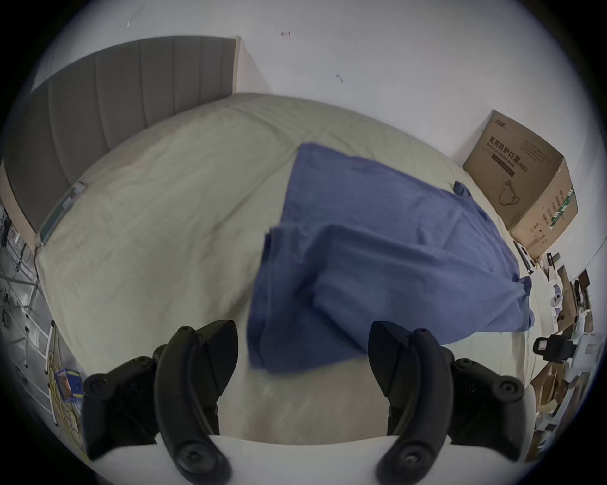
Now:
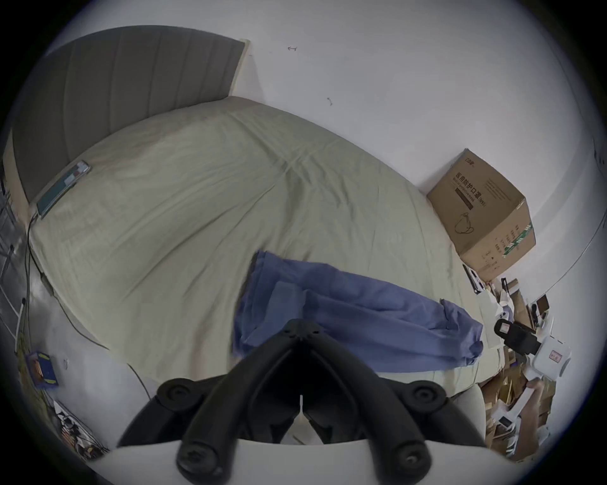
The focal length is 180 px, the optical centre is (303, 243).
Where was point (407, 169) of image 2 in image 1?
[438, 140]
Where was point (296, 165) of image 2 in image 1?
[312, 140]
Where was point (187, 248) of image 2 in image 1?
[168, 254]
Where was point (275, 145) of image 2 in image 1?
[285, 125]
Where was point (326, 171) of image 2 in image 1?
[349, 144]
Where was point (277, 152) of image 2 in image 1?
[288, 131]
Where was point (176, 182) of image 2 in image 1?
[166, 179]
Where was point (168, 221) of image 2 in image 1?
[151, 224]
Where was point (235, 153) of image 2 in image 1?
[237, 138]
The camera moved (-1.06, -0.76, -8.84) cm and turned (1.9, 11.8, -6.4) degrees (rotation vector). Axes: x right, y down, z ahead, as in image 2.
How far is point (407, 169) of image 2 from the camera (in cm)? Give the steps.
Same point in image 1: (438, 140)
Lens distortion: too large to triangulate
Estimated depth ≈ 102.4 cm
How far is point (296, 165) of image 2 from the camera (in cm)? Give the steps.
Same point in image 1: (312, 140)
Lens distortion: too large to triangulate
Estimated depth ≈ 45.1 cm
